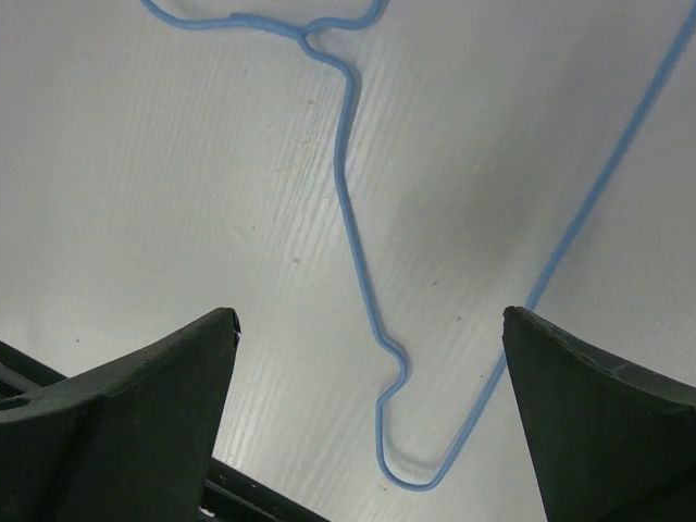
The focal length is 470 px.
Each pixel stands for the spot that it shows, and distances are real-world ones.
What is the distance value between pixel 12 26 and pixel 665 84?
304 mm

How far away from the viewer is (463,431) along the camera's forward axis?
0.785ft

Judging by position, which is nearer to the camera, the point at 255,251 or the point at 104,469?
the point at 104,469

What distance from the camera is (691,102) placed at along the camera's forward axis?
0.167 meters

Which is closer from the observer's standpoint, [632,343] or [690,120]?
[690,120]

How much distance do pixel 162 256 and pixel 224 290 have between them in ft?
0.132

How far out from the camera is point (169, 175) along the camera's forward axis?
0.246 meters

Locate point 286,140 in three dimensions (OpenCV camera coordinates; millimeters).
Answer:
(-28, -56, 221)

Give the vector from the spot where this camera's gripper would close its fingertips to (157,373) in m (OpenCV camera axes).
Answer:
(-0.045, 0.005, -0.053)

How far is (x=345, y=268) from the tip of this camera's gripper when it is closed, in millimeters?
84

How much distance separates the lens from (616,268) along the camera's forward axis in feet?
0.631

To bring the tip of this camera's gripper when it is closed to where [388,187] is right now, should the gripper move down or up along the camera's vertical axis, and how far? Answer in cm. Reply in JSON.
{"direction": "up", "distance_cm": 5.0}

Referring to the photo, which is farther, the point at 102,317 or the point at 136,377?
the point at 102,317

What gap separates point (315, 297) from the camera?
242 mm

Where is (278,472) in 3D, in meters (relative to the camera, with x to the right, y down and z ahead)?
(-0.042, 0.129, 0.288)

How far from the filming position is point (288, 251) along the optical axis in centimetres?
23.9

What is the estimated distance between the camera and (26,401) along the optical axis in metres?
0.080

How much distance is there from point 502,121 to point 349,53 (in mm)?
71

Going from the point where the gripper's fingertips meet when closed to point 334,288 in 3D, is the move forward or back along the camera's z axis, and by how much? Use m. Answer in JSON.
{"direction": "forward", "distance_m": 0.088}

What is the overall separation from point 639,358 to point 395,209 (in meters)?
0.127

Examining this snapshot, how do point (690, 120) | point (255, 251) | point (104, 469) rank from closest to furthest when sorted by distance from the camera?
point (104, 469), point (690, 120), point (255, 251)

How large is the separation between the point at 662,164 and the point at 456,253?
0.089 m

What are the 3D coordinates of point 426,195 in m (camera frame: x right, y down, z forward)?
(0.035, -0.029, 0.208)

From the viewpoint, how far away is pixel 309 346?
0.829ft

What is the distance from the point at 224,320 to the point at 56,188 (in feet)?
0.640

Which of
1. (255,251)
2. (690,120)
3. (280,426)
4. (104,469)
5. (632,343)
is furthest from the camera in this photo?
(280,426)

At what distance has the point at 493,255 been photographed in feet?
0.679
